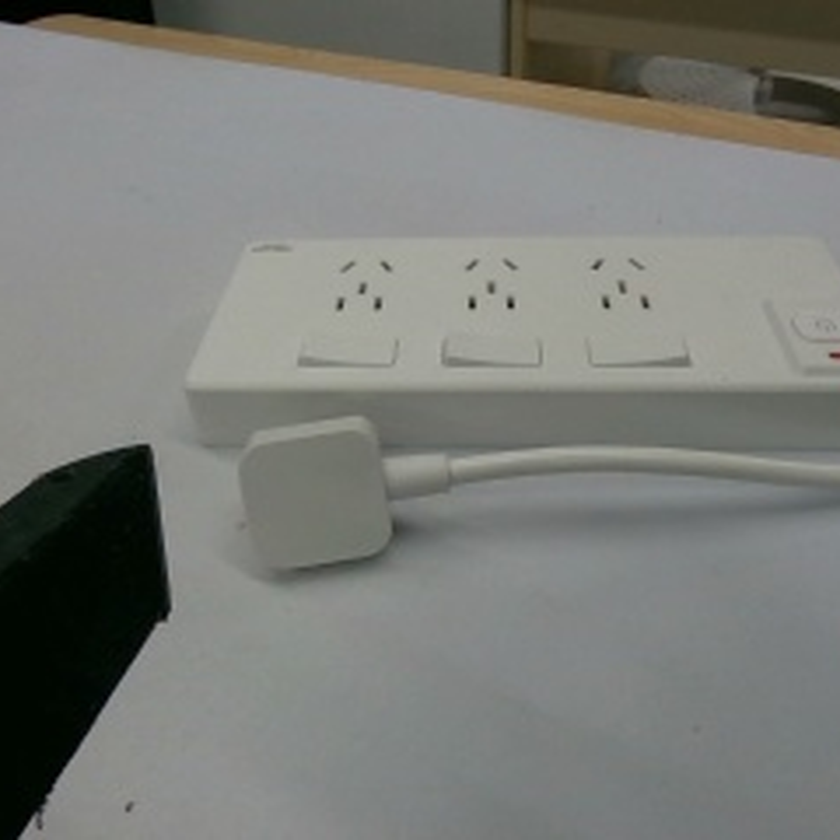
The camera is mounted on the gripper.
Please work out how wide the plug at (313, 495) is.
(A) 1.6 cm
(B) 3.4 cm
(C) 7.2 cm
(D) 0.8 cm
B
How far back from the lens is the plug at (313, 495)?
(A) 19.2 cm
(B) 10.3 cm
A
